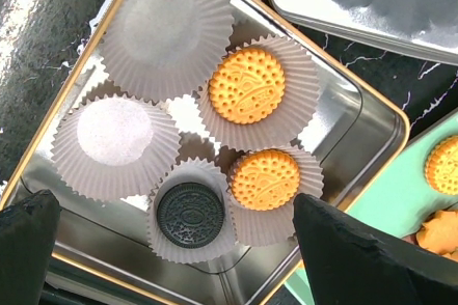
Input: A crop window starts centred on the image; to move it farther from the mint-green tray at (400, 199), should it slide right or left?
Output: Left
Input: If I add a logo on one half, which half keeps it off the part of the mint-green tray at (400, 199), right or left?
Output: Left
